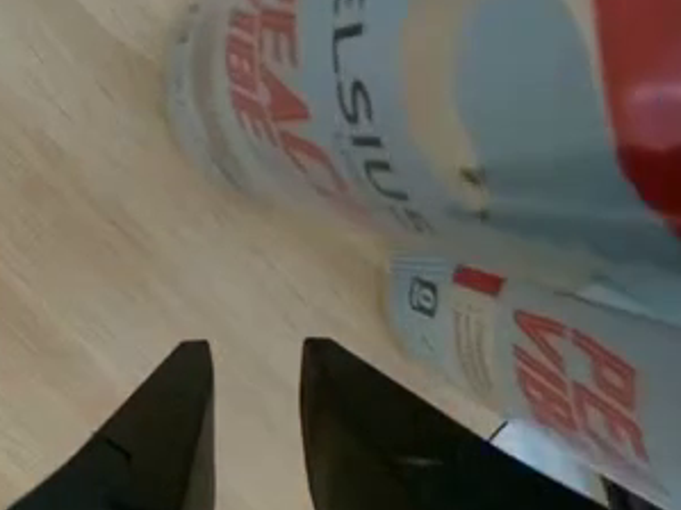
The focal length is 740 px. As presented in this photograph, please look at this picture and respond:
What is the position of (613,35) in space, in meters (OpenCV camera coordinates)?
(0.023, -0.019, 0.069)

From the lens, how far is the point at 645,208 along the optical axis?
76 millimetres

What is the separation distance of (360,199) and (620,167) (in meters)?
0.042

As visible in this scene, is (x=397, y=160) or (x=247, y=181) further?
(x=247, y=181)

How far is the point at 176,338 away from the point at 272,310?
2.6cm

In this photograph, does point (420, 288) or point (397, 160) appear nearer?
point (397, 160)

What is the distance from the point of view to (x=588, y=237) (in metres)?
0.085

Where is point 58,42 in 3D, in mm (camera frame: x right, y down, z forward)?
(-62, -47, 155)

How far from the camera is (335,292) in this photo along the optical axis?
19.4 cm

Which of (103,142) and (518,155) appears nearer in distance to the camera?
(518,155)

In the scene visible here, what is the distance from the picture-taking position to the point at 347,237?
193 millimetres

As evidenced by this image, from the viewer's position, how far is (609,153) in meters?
0.075

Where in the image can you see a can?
[374,105]

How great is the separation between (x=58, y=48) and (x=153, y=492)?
125 mm

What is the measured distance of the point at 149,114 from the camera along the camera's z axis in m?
0.166

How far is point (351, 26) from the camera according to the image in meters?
0.097

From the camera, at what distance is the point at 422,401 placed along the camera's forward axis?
8.6cm

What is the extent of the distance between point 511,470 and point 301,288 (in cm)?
12.2
